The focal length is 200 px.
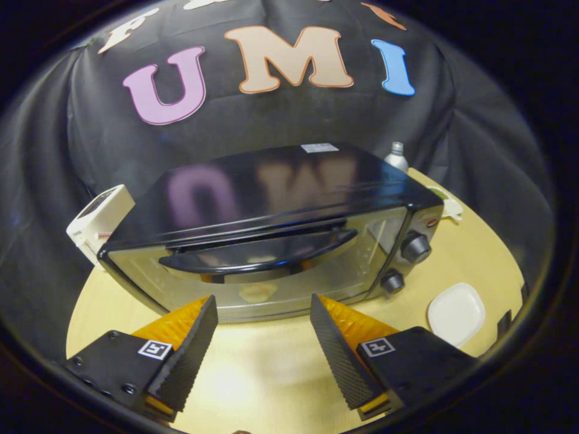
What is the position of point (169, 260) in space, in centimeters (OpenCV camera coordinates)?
(-8.4, 3.5, 11.8)

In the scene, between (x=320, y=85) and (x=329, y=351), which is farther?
(x=320, y=85)

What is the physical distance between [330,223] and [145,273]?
161mm

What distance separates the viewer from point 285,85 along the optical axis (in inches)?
17.47

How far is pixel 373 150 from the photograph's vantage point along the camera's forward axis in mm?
626

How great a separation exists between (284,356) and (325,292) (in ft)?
0.384

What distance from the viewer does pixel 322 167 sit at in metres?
0.202

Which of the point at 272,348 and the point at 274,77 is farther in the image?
the point at 274,77

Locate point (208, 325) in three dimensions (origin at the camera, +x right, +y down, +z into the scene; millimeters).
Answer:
(-51, 82, 104)

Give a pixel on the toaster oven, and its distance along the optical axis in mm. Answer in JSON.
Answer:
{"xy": [275, 235], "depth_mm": 128}

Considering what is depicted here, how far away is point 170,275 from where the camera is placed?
138 millimetres

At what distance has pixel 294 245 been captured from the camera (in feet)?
0.408

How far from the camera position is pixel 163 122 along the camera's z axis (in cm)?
44.6

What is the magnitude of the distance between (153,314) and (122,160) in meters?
0.602

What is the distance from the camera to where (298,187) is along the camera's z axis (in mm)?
167

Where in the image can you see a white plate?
(455, 313)

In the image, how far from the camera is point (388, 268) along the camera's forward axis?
18.8 centimetres

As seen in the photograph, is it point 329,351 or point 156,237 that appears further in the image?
point 156,237

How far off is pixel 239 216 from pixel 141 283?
0.414ft
